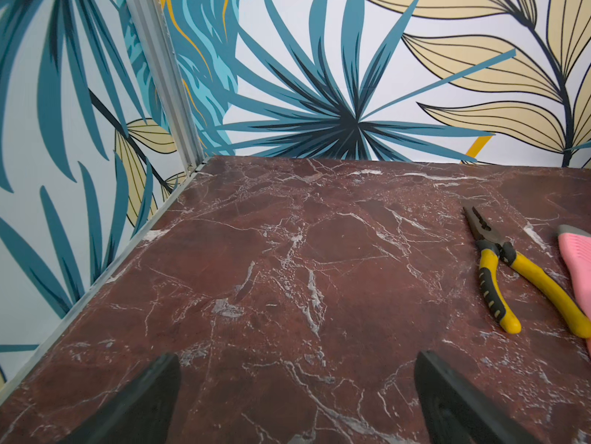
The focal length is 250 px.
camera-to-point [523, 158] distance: 16.5 in
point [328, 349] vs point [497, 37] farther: point [497, 37]
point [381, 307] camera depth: 9.0 in
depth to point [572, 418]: 6.4 in
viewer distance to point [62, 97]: 10.8 in
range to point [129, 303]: 9.6 in
